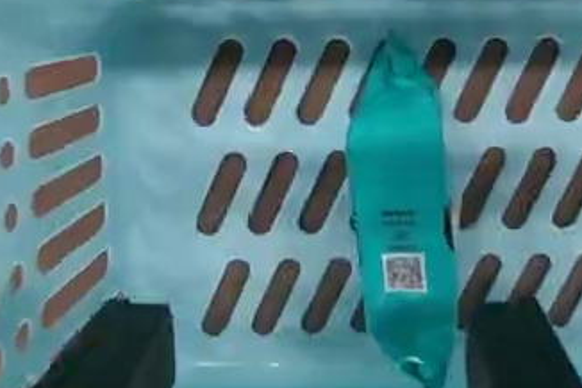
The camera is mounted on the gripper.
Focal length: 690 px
the potato chips_width:
3.5 centimetres
the potato chips real-world length:
13.0 centimetres
the potato chips range from camera:
25.0 centimetres
